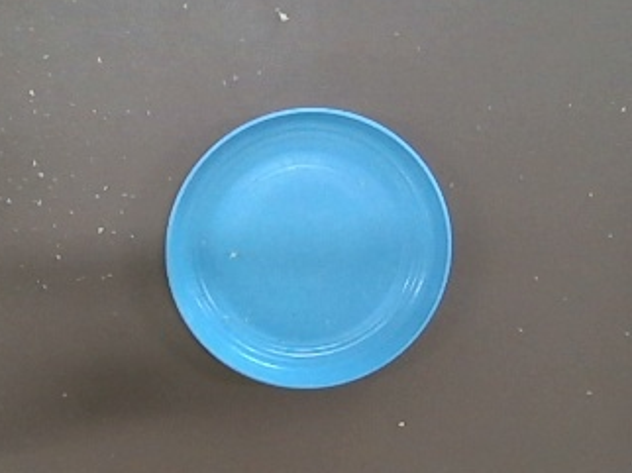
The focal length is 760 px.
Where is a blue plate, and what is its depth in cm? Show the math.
Location: (309, 230)
Opposite edges: (165, 248), (450, 248)
Apparent span = 450 - 165 = 285 px
True span: about 19.8 cm
Distance = focal length * true span / apparent span = 760 * 19.8 / 285 = 52.8 cm
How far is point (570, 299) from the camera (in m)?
0.565
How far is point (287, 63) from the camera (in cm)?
52.2
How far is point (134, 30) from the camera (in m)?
0.514
